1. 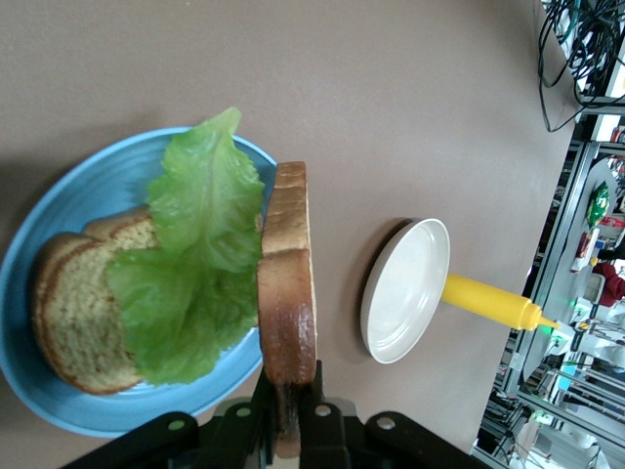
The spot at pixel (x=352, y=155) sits three hundred sixty-eight millimetres from the camera.
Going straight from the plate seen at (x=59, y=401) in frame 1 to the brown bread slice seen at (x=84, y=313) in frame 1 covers fifty-five millimetres.
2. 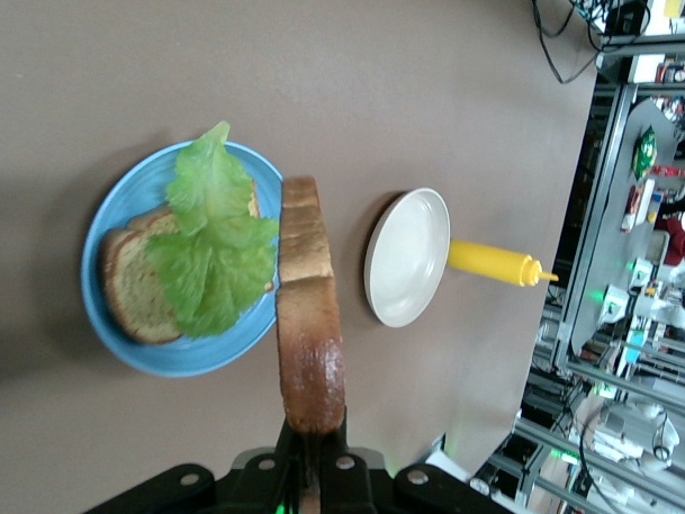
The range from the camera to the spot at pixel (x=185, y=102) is three hundred forty-three millimetres.
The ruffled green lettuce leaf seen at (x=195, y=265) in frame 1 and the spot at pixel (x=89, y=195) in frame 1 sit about sixty-nine millimetres from each other.
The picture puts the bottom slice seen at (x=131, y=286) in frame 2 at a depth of three hundred twenty-five millimetres.
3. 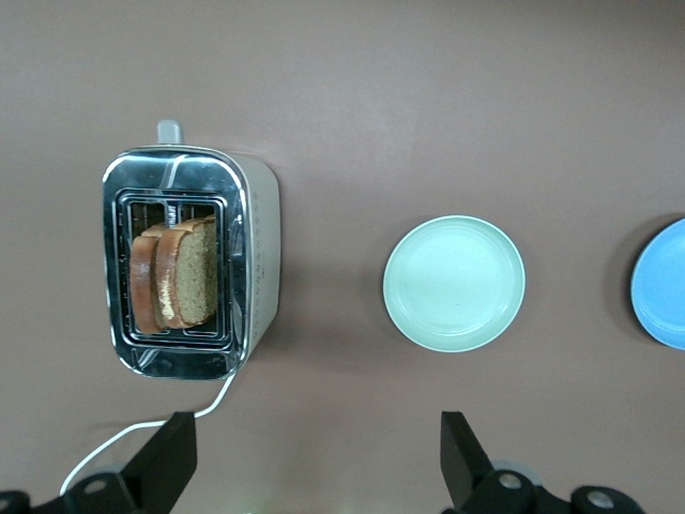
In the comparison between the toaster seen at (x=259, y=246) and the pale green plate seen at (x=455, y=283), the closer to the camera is the toaster.
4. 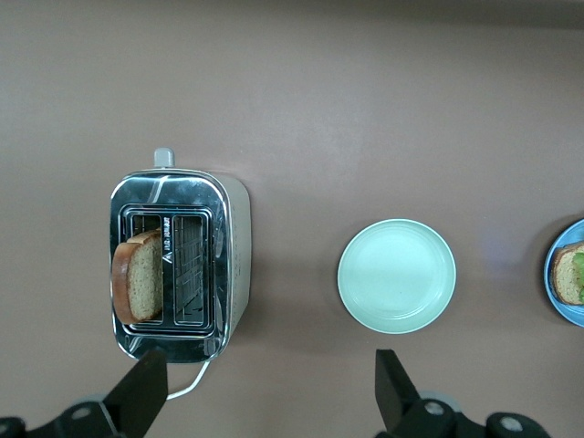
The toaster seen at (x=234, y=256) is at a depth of four hundred fifty-four millimetres.
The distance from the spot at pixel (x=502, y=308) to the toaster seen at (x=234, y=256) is four hundred eighty-three millimetres.
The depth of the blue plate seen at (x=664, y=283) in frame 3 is five hundred eighty-eight millimetres.
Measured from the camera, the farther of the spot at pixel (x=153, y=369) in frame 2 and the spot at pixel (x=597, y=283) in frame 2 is the spot at pixel (x=597, y=283) in frame 2.
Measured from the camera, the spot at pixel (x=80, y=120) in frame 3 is five hundred seventy-eight millimetres away.
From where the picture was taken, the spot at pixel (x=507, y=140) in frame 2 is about eight hundred forty-two millimetres away.
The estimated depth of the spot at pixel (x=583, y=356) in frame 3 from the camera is six hundred twenty millimetres.
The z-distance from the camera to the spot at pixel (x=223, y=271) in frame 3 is four hundred twenty-eight millimetres.
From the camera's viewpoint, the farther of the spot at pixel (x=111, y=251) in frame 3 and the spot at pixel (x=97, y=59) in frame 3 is the spot at pixel (x=97, y=59) in frame 3.
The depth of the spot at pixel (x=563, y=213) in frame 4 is five hundred ninety-six millimetres.
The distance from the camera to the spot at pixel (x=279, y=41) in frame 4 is five hundred eighty millimetres.
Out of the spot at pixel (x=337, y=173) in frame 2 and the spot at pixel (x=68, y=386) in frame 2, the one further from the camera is the spot at pixel (x=337, y=173) in frame 2.
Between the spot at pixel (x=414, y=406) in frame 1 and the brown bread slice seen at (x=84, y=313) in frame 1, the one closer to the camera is the brown bread slice seen at (x=84, y=313) in frame 1.
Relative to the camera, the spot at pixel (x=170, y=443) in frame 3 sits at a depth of one hundred twenty-nine millimetres.
